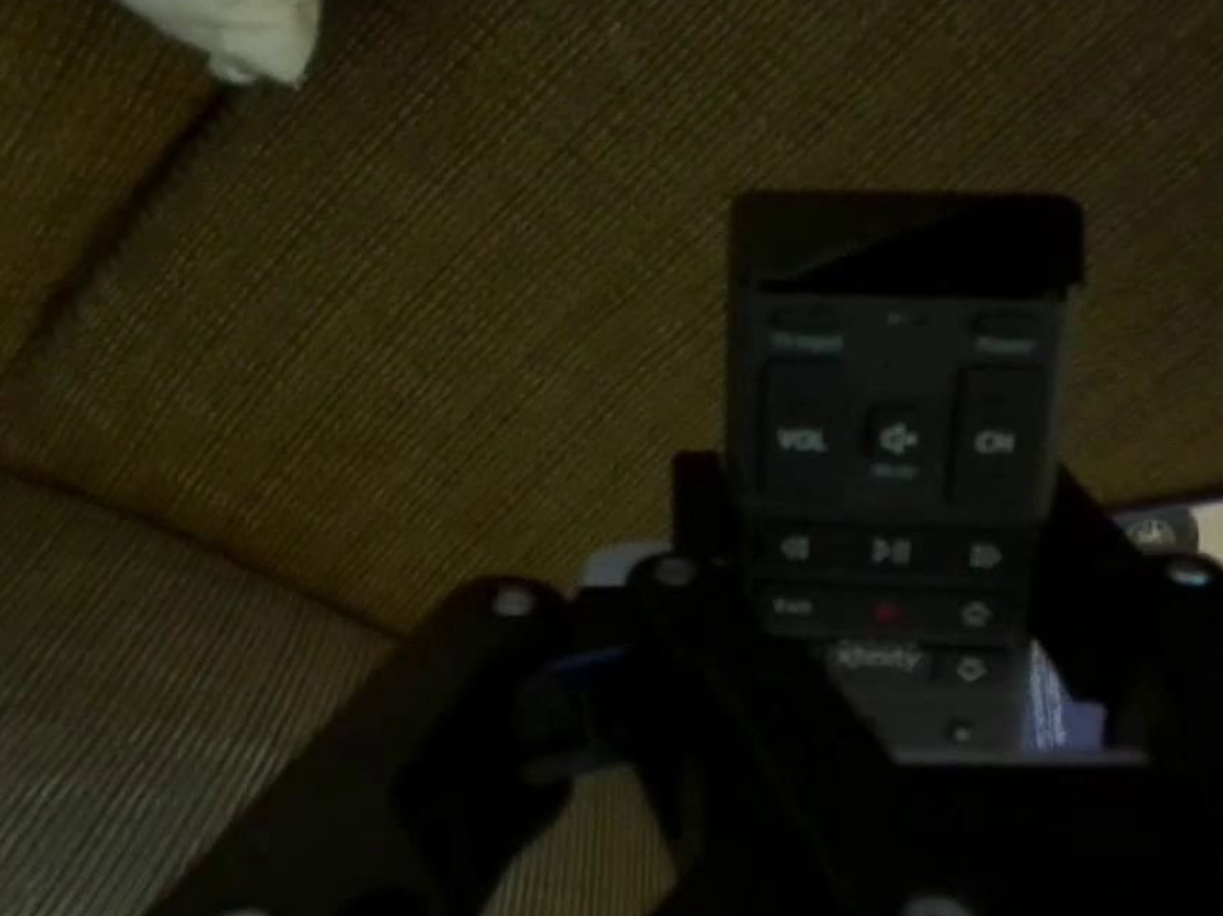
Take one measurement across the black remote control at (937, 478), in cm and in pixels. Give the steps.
Actual size: about 4.2 cm
Endpoints: (731, 474), (1052, 481)
Size in the image = sqrt((1052 - 731)^2 + (481 - 474)^2) = 321 px
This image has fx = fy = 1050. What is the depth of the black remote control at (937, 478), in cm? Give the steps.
Depth = focal length * actual size / size in the image = 1050 * 4.2 / 321 = 13.7 cm
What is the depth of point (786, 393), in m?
0.14
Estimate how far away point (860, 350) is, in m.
0.13
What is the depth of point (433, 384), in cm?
37.5
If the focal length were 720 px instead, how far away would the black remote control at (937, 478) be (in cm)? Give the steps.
Depth = focal length * actual size / size in the image = 720 * 4.2 / 321 = 9.4 cm
